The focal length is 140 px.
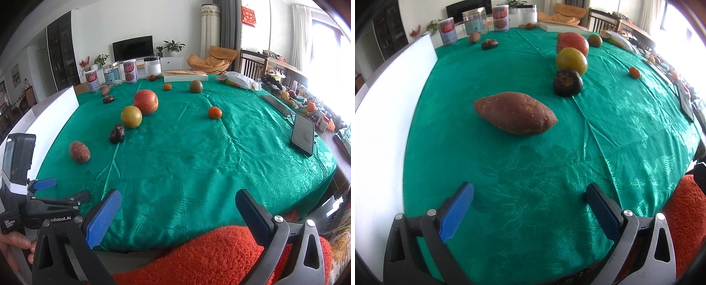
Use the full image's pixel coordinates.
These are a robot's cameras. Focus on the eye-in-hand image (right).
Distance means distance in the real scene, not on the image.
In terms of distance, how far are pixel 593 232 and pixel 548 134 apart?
0.108m

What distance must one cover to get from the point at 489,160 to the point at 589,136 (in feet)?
0.363

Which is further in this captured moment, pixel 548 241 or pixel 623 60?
pixel 623 60

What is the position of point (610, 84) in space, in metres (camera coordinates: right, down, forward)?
(0.150, -0.110, 0.197)

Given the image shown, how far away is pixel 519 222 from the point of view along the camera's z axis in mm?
99

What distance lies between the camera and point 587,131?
14.4 centimetres

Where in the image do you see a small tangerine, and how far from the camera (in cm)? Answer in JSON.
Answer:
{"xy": [634, 72], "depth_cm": 21.6}

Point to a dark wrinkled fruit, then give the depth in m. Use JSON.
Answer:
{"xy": [567, 81], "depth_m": 0.159}

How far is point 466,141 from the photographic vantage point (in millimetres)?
138

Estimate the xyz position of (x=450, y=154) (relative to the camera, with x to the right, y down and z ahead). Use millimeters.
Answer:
(-85, 10, 130)

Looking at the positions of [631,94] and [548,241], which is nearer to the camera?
[548,241]

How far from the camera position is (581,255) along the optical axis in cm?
8.1

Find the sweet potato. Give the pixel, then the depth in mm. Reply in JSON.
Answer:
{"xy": [515, 115], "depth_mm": 116}

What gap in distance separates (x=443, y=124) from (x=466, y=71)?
0.137 m

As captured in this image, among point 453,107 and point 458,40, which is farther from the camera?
point 458,40

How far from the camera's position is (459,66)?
23.3 cm

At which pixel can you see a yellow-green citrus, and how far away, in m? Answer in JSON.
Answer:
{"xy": [571, 60], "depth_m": 0.166}

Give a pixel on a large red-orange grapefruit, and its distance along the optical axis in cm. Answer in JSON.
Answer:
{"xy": [572, 43], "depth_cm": 18.1}

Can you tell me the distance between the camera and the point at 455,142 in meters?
0.137

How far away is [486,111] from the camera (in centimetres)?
12.6

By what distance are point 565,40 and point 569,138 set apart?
0.189 m

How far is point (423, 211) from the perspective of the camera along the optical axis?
96mm
